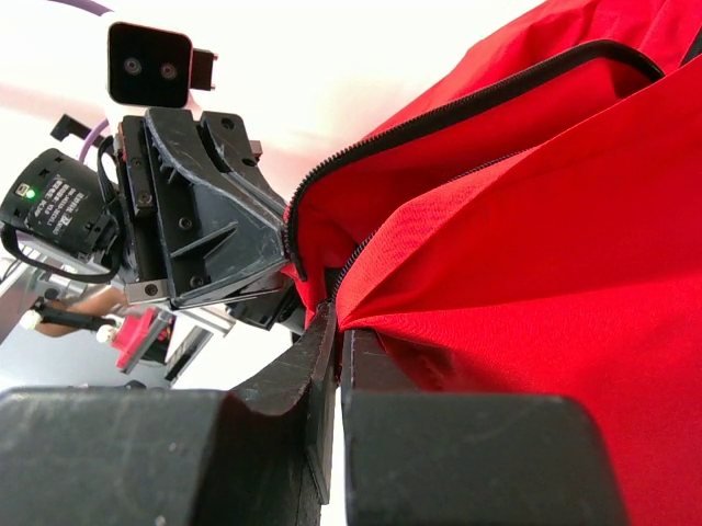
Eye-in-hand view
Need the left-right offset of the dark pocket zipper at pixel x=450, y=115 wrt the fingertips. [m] right by 0.035
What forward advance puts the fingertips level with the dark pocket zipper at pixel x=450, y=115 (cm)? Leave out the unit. 4.5
